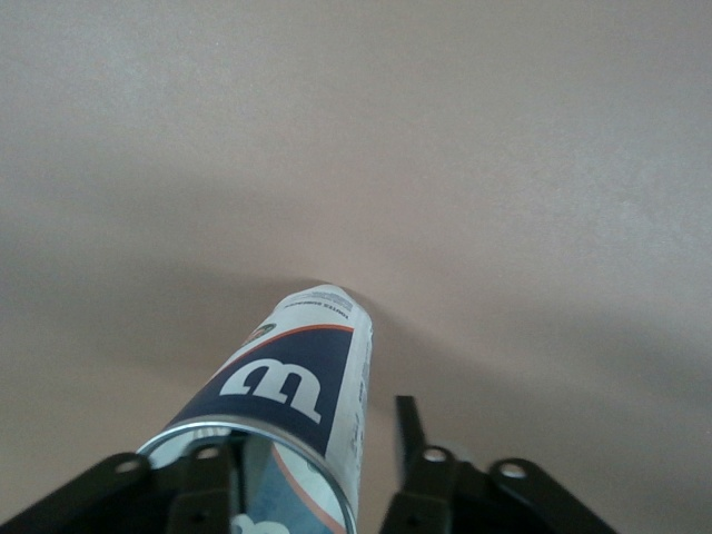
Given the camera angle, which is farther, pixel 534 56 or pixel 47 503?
pixel 534 56

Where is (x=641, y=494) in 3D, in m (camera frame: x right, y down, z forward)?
(0.222, 0.175, 0.337)

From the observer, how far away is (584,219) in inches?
11.87

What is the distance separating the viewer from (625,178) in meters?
0.29

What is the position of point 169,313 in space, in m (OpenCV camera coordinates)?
(-0.148, 0.032, 0.336)

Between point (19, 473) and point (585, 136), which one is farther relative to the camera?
point (19, 473)

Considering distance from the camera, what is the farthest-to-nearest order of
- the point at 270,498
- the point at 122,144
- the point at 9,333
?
the point at 9,333 > the point at 122,144 > the point at 270,498

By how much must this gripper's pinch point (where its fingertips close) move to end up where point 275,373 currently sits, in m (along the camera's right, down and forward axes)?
(-0.022, -0.023, 0.003)

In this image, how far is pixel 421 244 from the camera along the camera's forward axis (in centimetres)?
31.2

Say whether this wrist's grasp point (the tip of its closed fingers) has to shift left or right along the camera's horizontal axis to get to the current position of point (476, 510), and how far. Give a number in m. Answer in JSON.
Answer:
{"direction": "right", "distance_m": 0.039}

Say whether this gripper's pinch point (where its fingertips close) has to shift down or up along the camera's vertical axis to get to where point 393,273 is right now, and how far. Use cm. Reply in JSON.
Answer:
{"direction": "up", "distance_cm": 6.1}

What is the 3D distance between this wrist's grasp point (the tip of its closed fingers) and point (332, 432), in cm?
1.4

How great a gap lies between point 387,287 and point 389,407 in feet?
0.32

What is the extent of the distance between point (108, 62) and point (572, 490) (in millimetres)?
476

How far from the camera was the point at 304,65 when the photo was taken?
0.970 feet

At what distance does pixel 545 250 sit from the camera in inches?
12.10

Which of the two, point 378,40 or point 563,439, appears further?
point 563,439

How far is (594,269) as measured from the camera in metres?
0.31

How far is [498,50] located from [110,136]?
281 millimetres

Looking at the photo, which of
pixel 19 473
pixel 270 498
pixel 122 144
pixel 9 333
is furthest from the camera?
pixel 19 473

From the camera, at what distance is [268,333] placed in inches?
8.45

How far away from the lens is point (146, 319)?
0.34 meters

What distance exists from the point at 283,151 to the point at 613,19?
0.772 ft

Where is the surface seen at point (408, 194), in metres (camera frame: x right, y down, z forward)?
(0.035, -0.055, 0.307)

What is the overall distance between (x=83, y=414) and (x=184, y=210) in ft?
0.65

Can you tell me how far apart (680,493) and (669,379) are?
9.6 cm

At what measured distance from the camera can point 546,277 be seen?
1.019 ft
